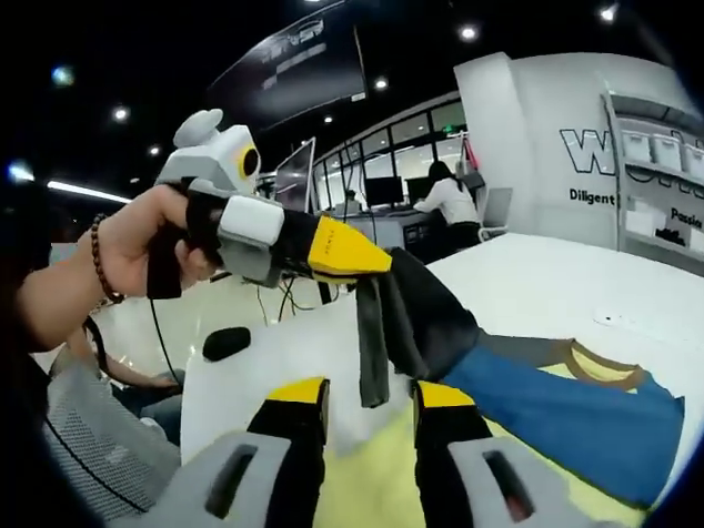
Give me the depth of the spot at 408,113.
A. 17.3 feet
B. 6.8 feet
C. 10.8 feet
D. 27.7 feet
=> C
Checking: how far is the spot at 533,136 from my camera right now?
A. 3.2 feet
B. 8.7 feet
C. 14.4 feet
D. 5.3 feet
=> D
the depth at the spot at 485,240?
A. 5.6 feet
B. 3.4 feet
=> A
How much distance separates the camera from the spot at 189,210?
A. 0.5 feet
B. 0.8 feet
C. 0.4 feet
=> C
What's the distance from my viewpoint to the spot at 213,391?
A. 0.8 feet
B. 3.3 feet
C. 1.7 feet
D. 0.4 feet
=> A
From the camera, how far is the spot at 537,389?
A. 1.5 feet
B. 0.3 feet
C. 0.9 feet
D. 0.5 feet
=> D
